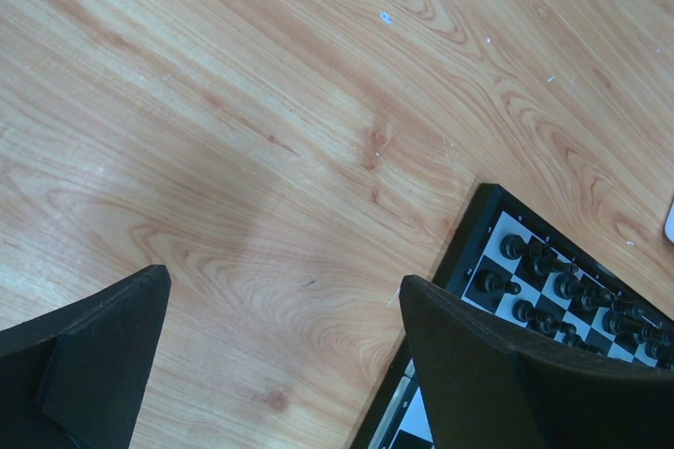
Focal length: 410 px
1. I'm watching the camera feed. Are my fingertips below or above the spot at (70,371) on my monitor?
In the 2D image, the fingertips are above the spot at (70,371).
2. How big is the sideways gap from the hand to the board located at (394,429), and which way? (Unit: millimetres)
Estimate: 72 millimeters to the right.
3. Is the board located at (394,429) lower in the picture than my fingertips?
Yes.
